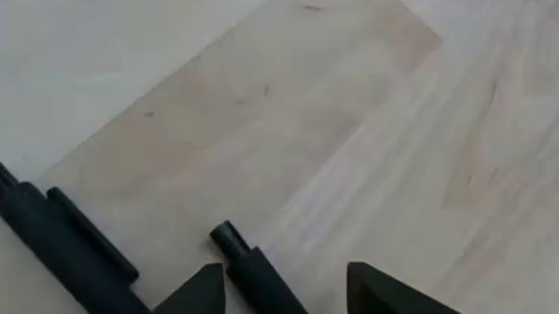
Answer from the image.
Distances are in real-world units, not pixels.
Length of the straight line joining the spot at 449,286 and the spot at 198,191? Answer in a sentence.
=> distance from the spot at 449,286 to the spot at 198,191 is roughly 2.7 inches
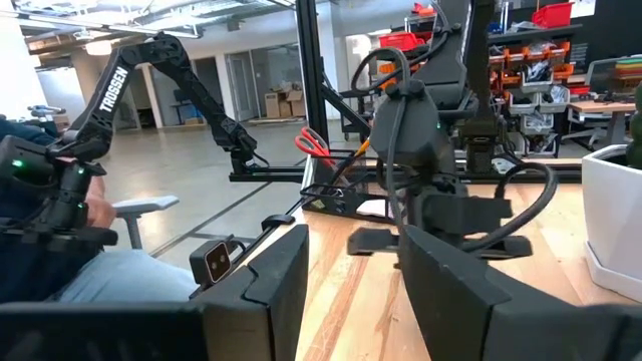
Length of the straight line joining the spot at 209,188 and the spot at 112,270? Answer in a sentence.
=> distance from the spot at 209,188 to the spot at 112,270 is roughly 128.4 inches
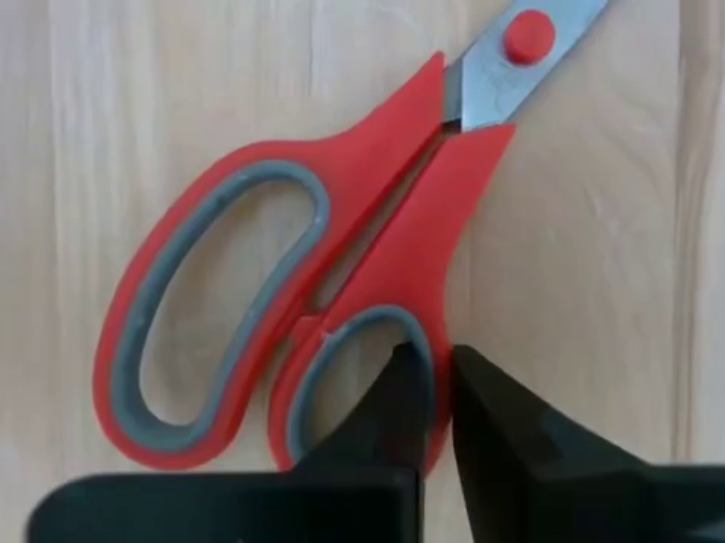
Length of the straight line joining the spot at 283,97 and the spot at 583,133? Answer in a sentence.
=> distance from the spot at 283,97 to the spot at 583,133 is roughly 2.3 inches
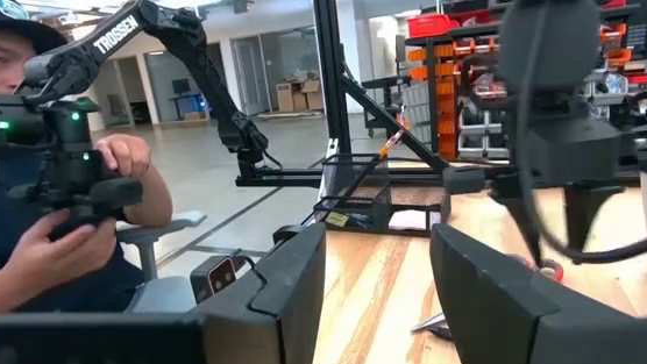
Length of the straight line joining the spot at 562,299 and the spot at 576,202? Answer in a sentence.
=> distance from the spot at 562,299 to the spot at 576,202 is roughly 12.3 inches
